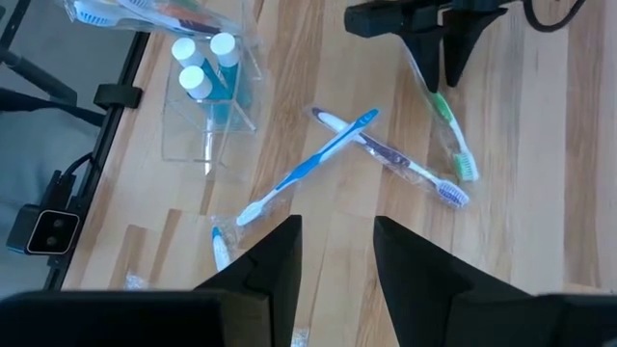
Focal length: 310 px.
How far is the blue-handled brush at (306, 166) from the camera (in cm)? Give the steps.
Actual span ≈ 18.6 cm
Edges: (237, 223), (377, 110)
Apparent span = √((377 - 237)² + (223 - 110)²) = 180 px
Distance = focal length · actual span / apparent span = 310 · 18.6 / 180 = 32.0 cm
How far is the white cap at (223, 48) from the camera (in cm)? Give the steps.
Actual span ≈ 3.0 cm
Edges: (219, 34), (230, 67)
Apparent span = √((230 - 219)² + (67 - 34)²) = 35 px
Distance = focal length · actual span / apparent span = 310 · 3.0 / 35 = 26.6 cm
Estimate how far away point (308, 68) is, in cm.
36.8
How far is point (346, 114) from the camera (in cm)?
34.8
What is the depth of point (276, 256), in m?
0.073
